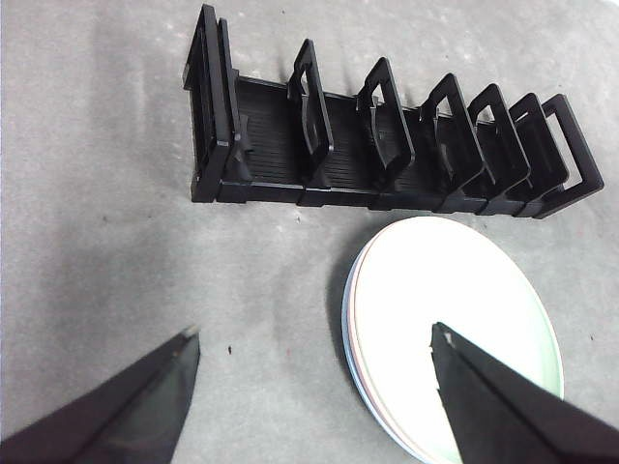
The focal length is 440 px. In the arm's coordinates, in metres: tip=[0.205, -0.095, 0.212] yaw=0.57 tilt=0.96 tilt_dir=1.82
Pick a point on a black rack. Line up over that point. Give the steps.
Black rack: at (293, 142)
Spot straight below the gripper: (193, 424)
Offset right in the image ≈ 0.053 m
Offset up in the image ≈ 0.235 m
Image right, in the arm's axes = (cos(yaw), sin(yaw)) = (cos(0.57), sin(0.57)) = (0.842, 0.540)
Image up, in the arm's axes = (-sin(yaw), cos(yaw)) = (-0.540, 0.842)
Move = offset right × image right + offset up × image up = 0.053 × (0.842, 0.540) + 0.235 × (-0.540, 0.842) = (-0.082, 0.226) m
Target = tip + move = (0.205, -0.095) + (-0.082, 0.226) = (0.123, 0.131) m
Length of the move = √((-0.082)² + 0.226²) = 0.240 m
Lined up already (within 0.02 m)? 0.240 ≥ 0.02, so no
